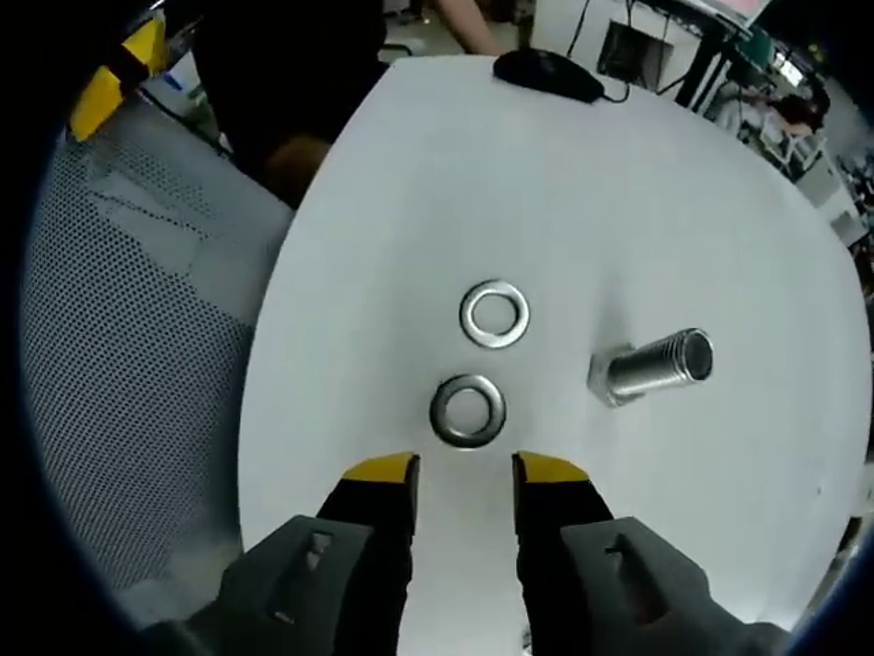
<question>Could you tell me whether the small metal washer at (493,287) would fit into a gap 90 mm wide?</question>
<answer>yes</answer>
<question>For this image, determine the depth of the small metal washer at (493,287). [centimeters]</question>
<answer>~15.0 cm</answer>
